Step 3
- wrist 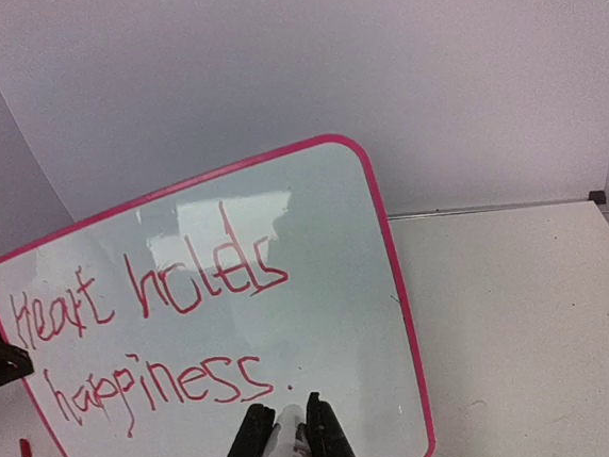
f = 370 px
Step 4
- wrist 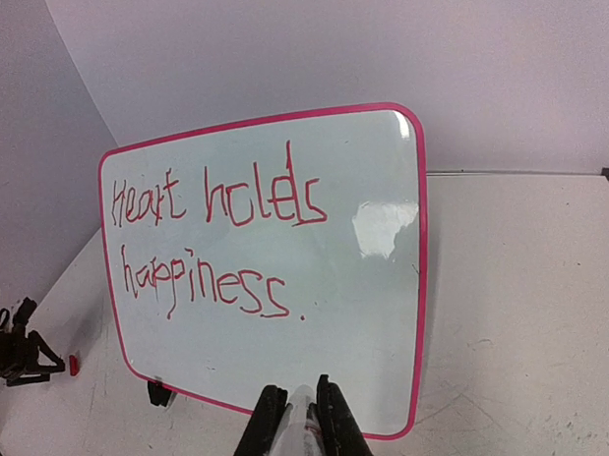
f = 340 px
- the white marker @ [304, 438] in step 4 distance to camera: 7 cm
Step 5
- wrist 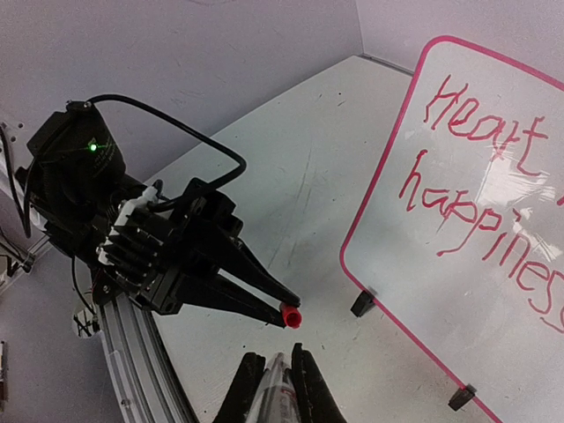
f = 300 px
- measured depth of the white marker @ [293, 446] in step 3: 7 cm
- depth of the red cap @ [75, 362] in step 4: 44 cm
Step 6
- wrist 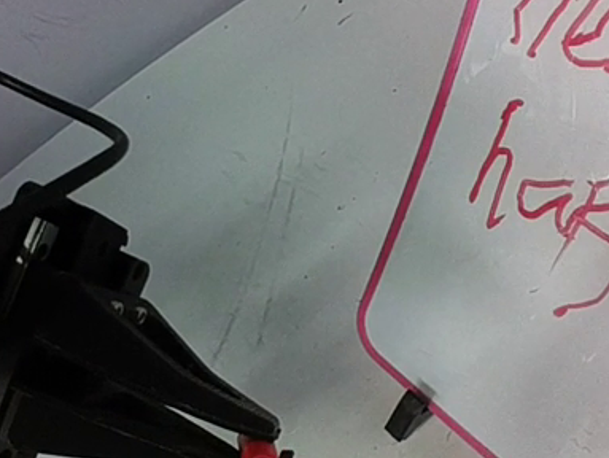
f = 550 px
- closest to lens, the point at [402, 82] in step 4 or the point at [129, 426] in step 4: the point at [129, 426] in step 4
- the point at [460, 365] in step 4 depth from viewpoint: 31 cm
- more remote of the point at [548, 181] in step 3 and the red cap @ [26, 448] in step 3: the point at [548, 181] in step 3
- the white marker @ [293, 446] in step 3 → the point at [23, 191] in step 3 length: 91 cm
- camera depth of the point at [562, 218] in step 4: 39 cm
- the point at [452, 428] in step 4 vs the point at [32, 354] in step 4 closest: the point at [452, 428] in step 4
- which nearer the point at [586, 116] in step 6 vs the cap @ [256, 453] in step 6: the cap @ [256, 453] in step 6
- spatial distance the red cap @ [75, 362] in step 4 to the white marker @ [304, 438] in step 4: 56 cm
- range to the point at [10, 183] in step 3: 65 cm
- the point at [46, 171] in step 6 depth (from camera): 56 cm
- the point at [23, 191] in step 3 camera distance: 69 cm
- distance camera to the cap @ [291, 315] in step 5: 19 cm
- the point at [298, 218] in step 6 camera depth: 43 cm
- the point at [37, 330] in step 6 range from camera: 15 cm
